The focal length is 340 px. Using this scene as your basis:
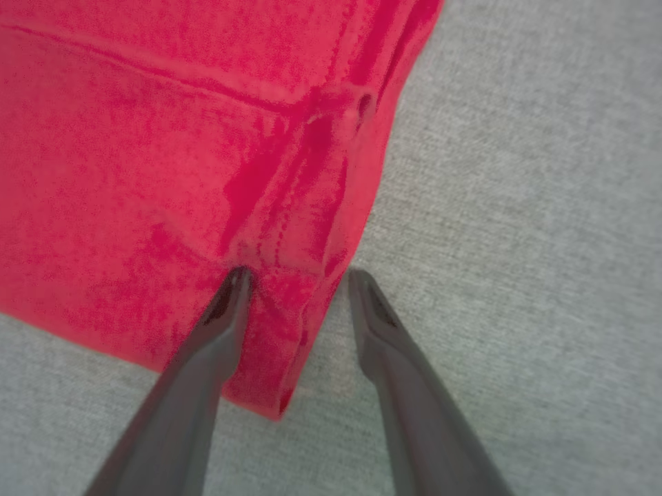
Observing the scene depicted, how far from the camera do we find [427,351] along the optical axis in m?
0.102

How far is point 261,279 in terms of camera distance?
9.5cm

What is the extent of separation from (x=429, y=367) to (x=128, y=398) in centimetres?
9.0

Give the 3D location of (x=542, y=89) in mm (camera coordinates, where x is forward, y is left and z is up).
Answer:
(97, -57, 43)

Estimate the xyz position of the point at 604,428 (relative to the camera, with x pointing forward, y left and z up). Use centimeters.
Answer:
(10.7, -8.0, -5.3)

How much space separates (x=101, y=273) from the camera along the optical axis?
0.095 m

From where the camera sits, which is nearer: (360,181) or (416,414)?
(416,414)

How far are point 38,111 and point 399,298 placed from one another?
0.120 m

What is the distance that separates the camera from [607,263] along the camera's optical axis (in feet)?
0.335

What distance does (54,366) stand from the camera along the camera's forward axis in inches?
3.81

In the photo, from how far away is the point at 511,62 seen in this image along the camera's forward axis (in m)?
0.096

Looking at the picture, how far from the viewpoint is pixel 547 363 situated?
4.08 inches

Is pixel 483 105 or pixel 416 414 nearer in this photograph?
pixel 416 414

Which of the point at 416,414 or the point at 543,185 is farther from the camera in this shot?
the point at 543,185

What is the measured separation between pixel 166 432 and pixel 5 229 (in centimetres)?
8.7

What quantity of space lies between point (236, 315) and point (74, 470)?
0.086 meters

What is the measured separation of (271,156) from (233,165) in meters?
0.011

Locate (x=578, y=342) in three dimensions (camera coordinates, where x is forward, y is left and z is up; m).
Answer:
(0.104, -0.070, -0.027)

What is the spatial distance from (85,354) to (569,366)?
5.71 inches

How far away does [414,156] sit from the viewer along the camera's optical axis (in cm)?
9.6

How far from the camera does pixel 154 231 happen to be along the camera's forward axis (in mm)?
95
